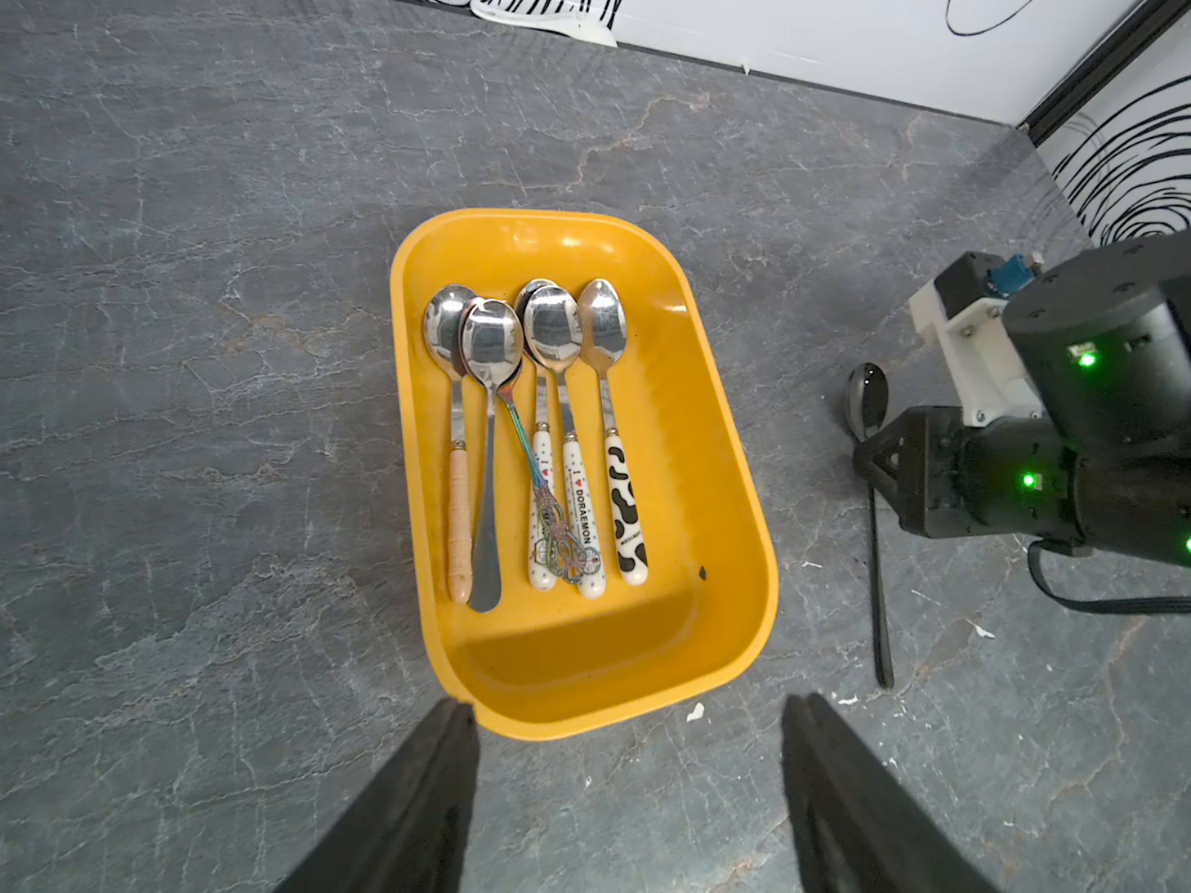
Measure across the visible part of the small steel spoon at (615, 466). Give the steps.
Physical size ≈ 17.6 cm
Endpoints: (600, 279), (625, 580)
Apparent size = sqrt((625 - 600)^2 + (580 - 279)^2) = 302 px
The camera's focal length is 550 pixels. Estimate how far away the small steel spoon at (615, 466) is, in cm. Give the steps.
Depth = focal length * physical size / apparent size = 550 * 17.6 / 302 = 32.1 cm
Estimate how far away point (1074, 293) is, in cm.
20.8
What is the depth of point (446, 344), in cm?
32.1
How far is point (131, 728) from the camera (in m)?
0.22
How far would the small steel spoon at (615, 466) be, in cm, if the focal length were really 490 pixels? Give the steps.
Depth = focal length * physical size / apparent size = 490 * 17.6 / 302 = 28.6 cm
